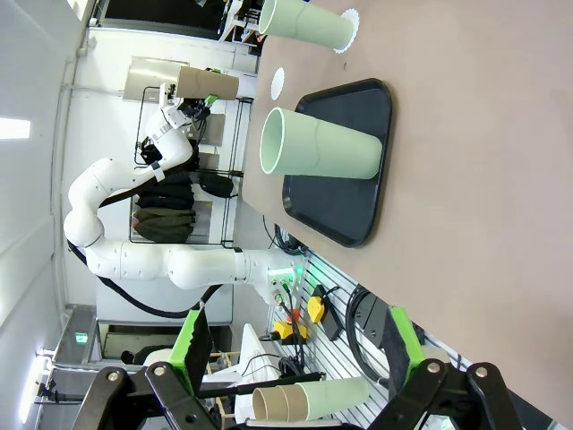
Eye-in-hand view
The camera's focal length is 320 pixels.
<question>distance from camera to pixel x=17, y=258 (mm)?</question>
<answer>around 2402 millimetres</answer>
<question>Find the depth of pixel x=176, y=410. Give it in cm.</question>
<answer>around 8.5 centimetres</answer>
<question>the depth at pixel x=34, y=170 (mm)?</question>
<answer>around 2777 millimetres</answer>
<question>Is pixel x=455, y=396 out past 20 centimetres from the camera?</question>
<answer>no</answer>
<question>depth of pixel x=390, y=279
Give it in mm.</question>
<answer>around 420 millimetres</answer>
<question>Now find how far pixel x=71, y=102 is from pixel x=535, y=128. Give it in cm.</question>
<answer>around 463.6 centimetres</answer>
